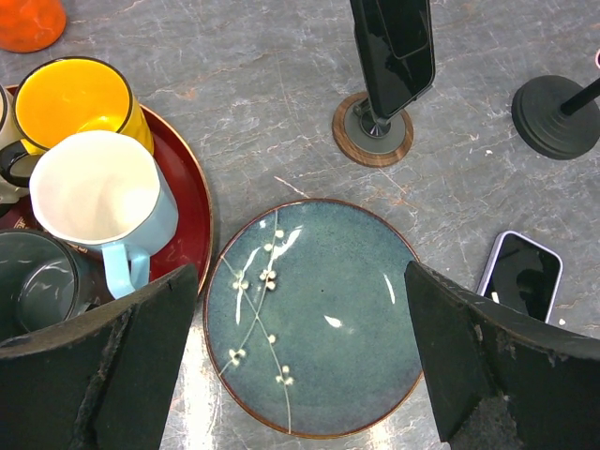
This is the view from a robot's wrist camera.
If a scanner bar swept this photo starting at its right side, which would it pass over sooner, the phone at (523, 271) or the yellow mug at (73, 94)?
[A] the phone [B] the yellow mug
[A] the phone
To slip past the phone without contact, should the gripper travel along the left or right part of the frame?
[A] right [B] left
[B] left
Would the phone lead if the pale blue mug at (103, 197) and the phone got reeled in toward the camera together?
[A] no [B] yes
[A] no
